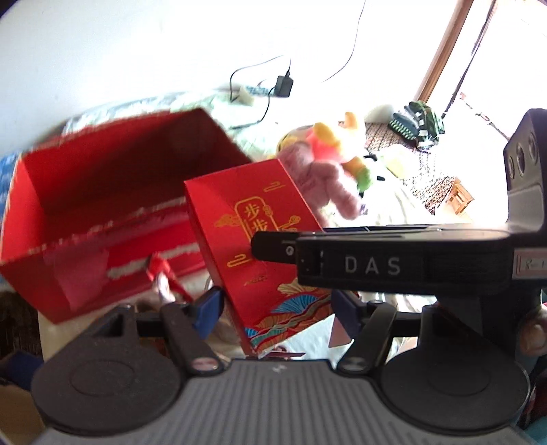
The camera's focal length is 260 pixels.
What's the depth of the point at (92,318) in this frame, in cm? Say it as you would aloud.
Answer: Twenty-two centimetres.
i need the depth for the point at (187,94)
Report lengths in cm. Say it as you would aloud.
Answer: Sixty-one centimetres.
From this vantage point, how far off is the point at (237,26), in cm? Say it as you would aloud.
Answer: Fifty-three centimetres.
which of the point at (192,154) and the point at (214,132) does the camera see from farther away
Answer: The point at (192,154).
the depth at the point at (455,41), in cm? Say it as you would aloud.
Answer: Eighty-nine centimetres.
Please report the distance between the lens and the point at (228,183). Report lengths in cm. Say it as you would aloud.
Answer: Sixteen centimetres.
how far the point at (214,132) from the point at (187,94)
Report lengths in cm. Say it as you would aloud.
Answer: Forty-two centimetres.
